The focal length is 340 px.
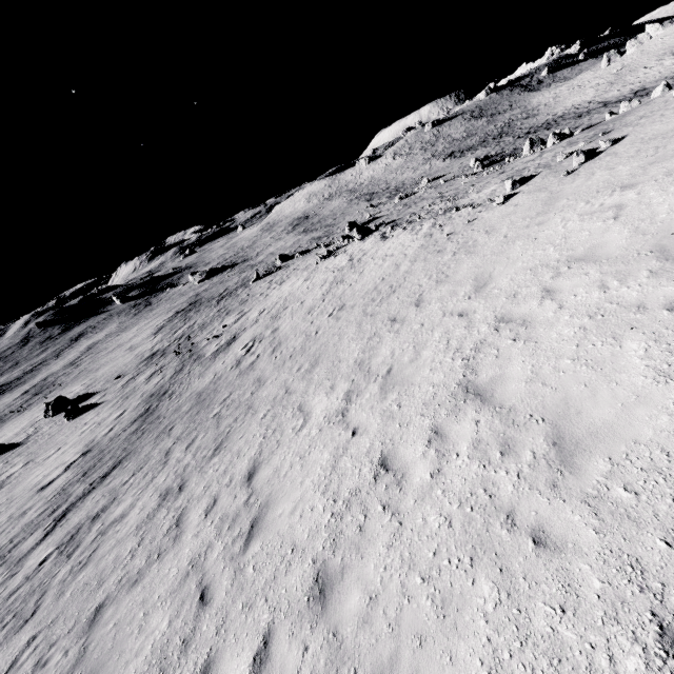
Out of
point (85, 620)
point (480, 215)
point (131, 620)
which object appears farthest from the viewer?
point (480, 215)

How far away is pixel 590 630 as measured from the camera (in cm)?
319

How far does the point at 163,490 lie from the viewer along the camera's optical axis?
10188mm

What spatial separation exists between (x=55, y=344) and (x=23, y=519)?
81699 mm

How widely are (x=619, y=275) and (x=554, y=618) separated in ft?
19.6

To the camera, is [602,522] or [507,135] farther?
[507,135]

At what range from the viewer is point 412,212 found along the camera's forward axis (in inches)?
1174

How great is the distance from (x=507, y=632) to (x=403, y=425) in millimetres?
3620

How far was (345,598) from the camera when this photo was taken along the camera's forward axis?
479 cm

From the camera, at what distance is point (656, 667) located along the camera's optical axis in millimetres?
2809

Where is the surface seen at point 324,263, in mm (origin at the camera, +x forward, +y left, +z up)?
(28672, 1030, 6227)

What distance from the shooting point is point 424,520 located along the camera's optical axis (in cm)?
501

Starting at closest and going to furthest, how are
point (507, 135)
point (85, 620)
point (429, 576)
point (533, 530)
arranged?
point (533, 530)
point (429, 576)
point (85, 620)
point (507, 135)

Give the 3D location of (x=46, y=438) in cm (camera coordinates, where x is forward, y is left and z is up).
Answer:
(2211, 1903, -667)

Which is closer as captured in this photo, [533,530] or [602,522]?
[602,522]

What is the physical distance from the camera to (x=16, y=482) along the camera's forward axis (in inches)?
672

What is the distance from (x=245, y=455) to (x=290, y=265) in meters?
34.4

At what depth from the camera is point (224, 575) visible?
6.39m

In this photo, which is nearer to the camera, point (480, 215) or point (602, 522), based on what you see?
point (602, 522)

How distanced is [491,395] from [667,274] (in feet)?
11.7

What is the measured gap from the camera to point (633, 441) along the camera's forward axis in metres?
4.20

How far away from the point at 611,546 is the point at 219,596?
613cm

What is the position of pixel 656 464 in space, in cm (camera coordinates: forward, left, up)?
(387, -367, -147)
